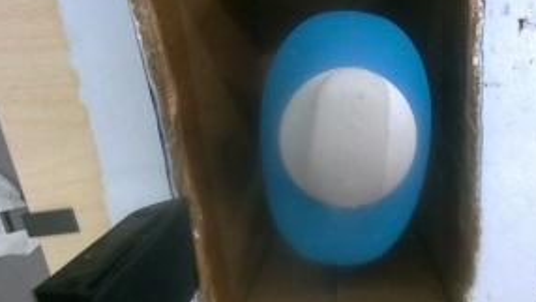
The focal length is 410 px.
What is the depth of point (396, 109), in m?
0.090
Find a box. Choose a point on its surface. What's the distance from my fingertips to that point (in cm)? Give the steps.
Where the fingertips would meet: at (364, 231), depth ≈ 11.4 cm
Box: at (214, 23), depth ≈ 17.7 cm
Ahead = object depth - fingertip depth = 17.7 - 11.4 = 6.3 cm
Right of the fingertips ≈ -6.0 cm
Down from the fingertips ≈ -8.7 cm
Straight-line distance = sqrt(ahead^2 + right^2 + down^2) = sqrt(6.3^2 + (-6.0)^2 + (-8.7)^2) = 12.3 cm
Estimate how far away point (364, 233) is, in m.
0.124
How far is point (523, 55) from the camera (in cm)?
26.7
